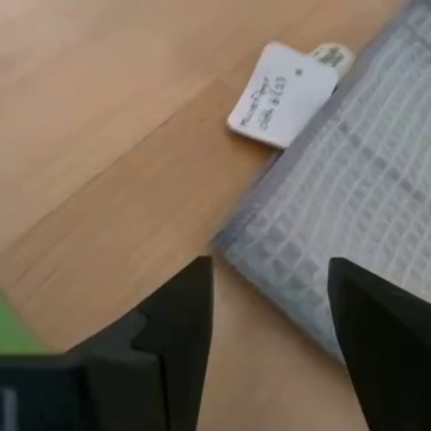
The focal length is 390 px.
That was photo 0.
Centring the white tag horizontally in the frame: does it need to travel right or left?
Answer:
Left
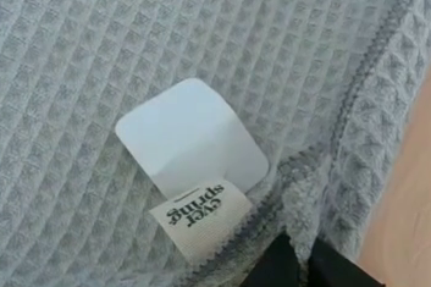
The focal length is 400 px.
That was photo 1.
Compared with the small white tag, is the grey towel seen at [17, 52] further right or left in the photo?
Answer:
Left
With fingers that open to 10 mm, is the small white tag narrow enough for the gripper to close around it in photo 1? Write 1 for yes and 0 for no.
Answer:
0
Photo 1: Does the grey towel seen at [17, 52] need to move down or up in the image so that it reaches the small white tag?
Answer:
Down
